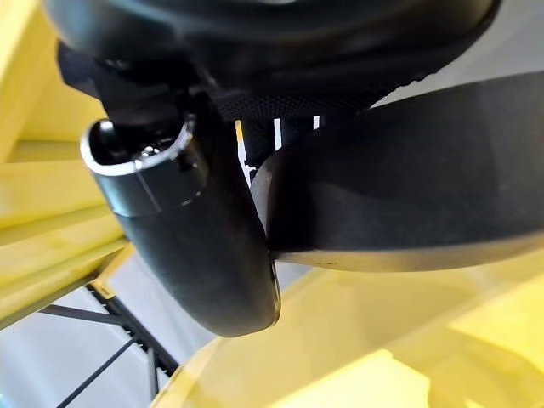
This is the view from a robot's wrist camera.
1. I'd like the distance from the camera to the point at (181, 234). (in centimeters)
Around 7.2cm.
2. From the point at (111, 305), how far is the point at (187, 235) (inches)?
About 34.3in apart.
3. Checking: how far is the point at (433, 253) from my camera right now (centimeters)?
6.4cm.
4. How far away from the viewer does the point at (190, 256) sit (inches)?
Somewhere near 3.0in.
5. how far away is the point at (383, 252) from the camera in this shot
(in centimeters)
Its depth is about 6.7cm.
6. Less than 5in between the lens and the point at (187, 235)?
yes
